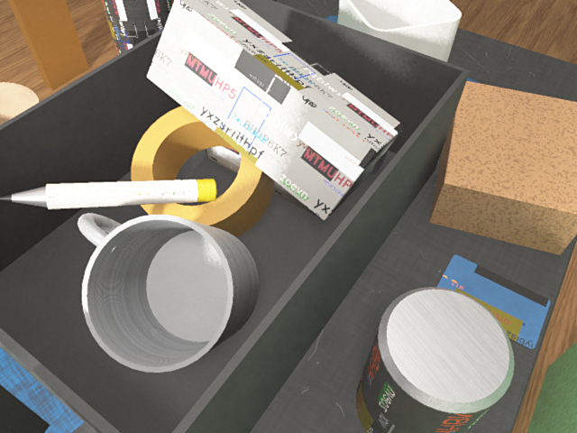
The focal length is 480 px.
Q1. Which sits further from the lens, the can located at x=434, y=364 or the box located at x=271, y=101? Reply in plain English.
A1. It would be the box.

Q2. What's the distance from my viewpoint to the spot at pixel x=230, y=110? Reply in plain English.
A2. The spot at pixel x=230, y=110 sits about 34.2 centimetres away.

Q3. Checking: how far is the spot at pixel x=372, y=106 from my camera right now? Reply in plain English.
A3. Maybe 36.7 centimetres.

